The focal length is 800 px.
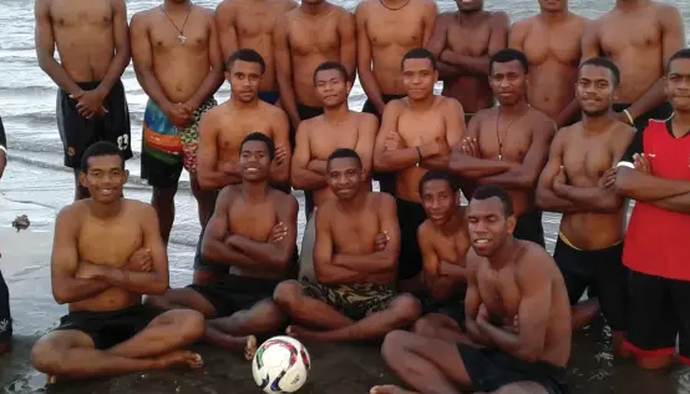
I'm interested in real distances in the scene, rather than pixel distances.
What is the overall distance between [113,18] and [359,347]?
3524 millimetres

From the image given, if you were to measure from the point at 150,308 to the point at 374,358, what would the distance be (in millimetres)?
1484

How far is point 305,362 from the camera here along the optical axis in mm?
4594

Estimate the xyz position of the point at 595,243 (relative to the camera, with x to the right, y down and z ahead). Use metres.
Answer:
(1.69, 0.31, 5.50)

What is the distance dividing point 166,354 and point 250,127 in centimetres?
204

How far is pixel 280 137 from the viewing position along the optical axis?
622 cm

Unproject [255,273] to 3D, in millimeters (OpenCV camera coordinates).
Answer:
(-647, 556, 5791)

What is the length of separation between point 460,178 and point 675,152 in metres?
1.78

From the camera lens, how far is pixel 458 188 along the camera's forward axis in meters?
6.13

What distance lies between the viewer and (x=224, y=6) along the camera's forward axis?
22.6ft

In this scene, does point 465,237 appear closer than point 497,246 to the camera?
No

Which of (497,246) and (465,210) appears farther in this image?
(465,210)

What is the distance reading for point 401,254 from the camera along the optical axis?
246 inches

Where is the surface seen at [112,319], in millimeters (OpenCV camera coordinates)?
(-1453, 768, 4946)

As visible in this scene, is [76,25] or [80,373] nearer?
[80,373]

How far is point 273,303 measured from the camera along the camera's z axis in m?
5.37

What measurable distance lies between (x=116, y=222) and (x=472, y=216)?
227 centimetres

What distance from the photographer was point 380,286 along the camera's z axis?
5529 mm

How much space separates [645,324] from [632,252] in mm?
448

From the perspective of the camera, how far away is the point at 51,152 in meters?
11.9

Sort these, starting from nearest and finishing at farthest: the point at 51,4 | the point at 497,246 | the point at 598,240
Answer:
the point at 497,246, the point at 598,240, the point at 51,4

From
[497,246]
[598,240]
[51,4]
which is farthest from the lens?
[51,4]

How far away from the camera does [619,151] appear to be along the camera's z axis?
5.38 metres
